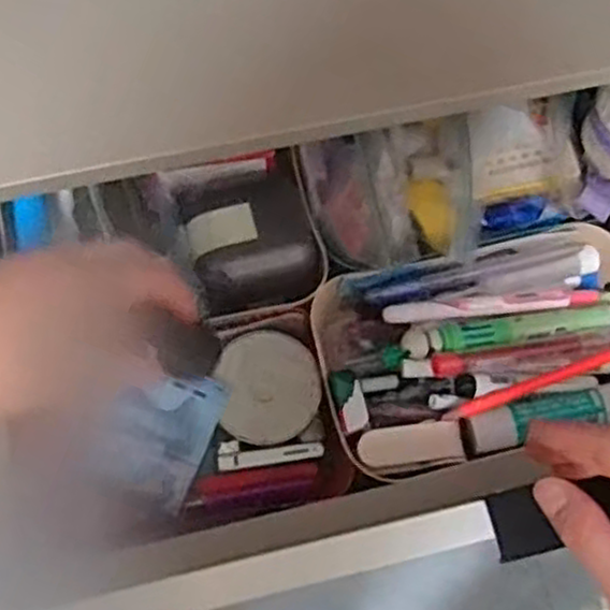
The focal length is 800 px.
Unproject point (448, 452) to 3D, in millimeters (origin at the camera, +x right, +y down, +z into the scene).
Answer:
(87, 89, 490)

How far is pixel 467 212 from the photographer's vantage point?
0.519 m

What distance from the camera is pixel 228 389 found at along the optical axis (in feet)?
1.638

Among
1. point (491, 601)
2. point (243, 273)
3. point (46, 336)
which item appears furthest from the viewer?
point (491, 601)

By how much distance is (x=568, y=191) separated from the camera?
52.2 cm

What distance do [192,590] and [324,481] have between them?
148 millimetres

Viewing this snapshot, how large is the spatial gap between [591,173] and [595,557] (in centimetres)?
27.8

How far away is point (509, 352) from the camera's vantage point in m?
0.501

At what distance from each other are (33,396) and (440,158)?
0.308 meters

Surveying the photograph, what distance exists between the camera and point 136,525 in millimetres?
517

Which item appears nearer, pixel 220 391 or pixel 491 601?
pixel 220 391

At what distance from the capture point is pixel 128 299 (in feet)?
1.237

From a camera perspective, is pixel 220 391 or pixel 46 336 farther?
pixel 220 391

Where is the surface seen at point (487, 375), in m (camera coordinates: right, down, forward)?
(0.111, 0.043, 0.493)

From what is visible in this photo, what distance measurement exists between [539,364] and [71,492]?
0.301m

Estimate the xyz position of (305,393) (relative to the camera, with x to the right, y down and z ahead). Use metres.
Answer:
(0.000, 0.055, 0.509)

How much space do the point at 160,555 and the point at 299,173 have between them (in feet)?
0.810

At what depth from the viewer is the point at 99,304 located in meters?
0.368

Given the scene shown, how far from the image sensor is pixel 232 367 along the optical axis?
501 millimetres

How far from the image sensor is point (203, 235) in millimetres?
505

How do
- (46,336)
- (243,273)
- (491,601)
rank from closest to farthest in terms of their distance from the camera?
(46,336) < (243,273) < (491,601)

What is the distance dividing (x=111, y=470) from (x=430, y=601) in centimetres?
96.0

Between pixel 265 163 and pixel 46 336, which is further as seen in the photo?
pixel 265 163
